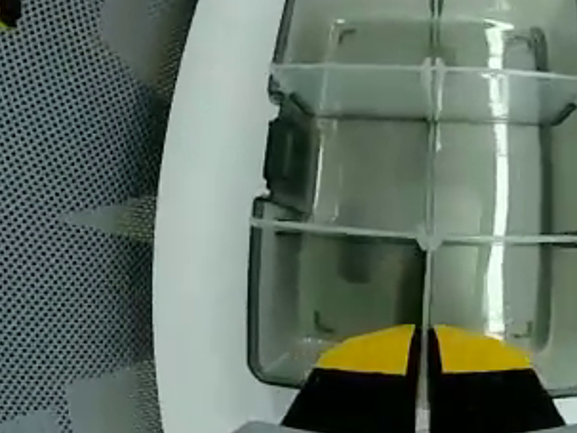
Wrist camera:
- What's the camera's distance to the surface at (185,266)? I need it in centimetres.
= 19.7
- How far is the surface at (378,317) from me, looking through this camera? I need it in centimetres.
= 16.4
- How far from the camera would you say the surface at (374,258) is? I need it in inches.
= 6.6
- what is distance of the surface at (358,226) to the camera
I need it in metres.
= 0.170
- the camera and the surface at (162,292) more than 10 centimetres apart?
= yes
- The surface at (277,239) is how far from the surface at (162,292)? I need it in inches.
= 3.5
